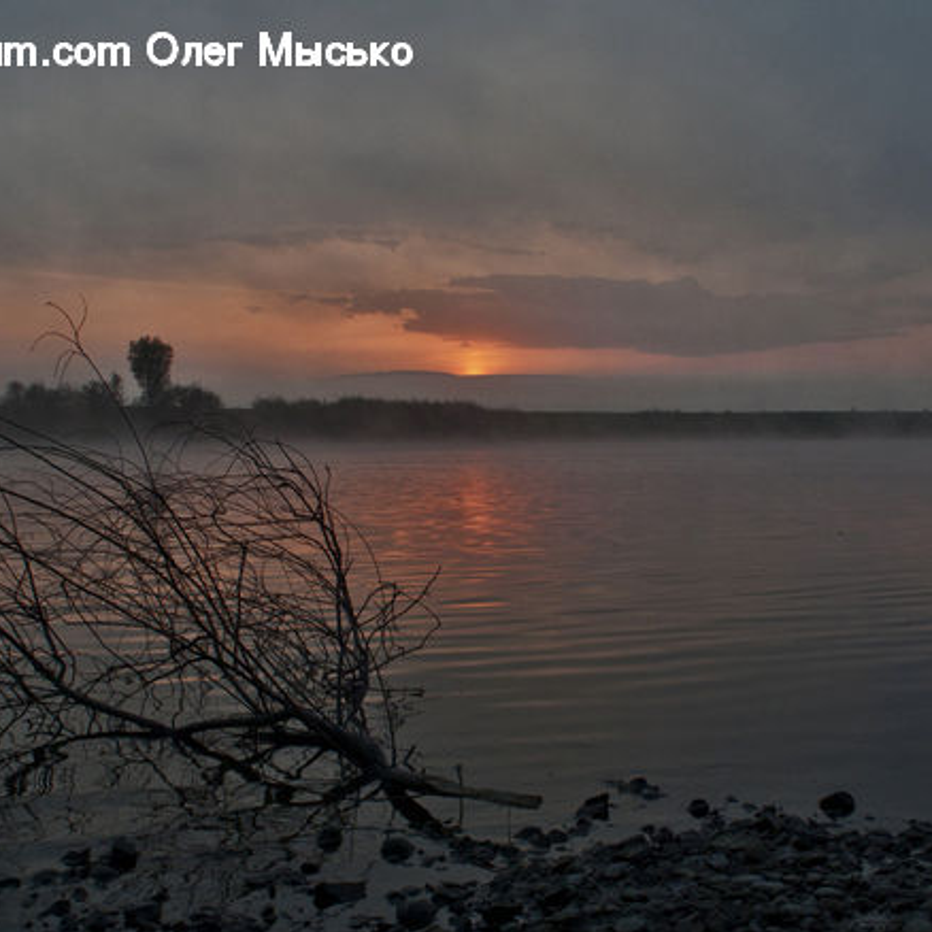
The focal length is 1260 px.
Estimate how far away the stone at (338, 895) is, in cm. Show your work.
Opposite edges: (310, 897), (367, 889)
Real span ≈ 32.4 cm
Span in pixels = √((367 - 310)² + (897 - 889)²) = 58 px
Depth = focal length · real span / span in pixels = 1260 · 32.4 / 58 = 703.9 cm
